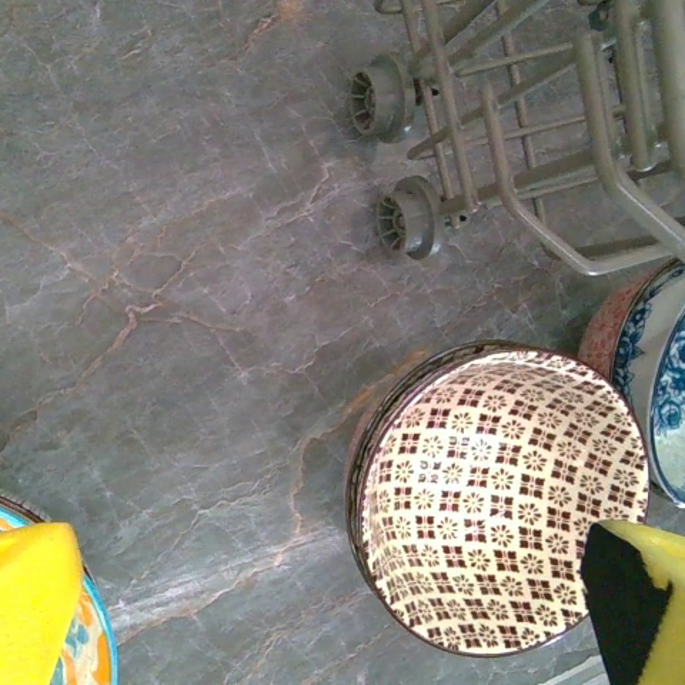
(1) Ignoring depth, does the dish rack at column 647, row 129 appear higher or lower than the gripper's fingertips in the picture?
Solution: Higher.
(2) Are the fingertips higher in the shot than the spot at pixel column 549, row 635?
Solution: Yes.
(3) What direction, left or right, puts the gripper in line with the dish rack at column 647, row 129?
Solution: Right.
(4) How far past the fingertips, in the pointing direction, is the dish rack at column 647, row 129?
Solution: Around 5.7 cm.
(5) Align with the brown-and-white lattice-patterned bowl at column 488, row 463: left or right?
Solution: Right.
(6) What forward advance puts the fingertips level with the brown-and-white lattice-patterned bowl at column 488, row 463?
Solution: Around 13.8 cm.
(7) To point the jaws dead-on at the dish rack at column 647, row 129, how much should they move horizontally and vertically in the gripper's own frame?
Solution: 6.7 cm right, then 6.2 cm up.
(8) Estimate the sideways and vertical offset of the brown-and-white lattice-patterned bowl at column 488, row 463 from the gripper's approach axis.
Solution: 7.3 cm right, then 8.8 cm down.
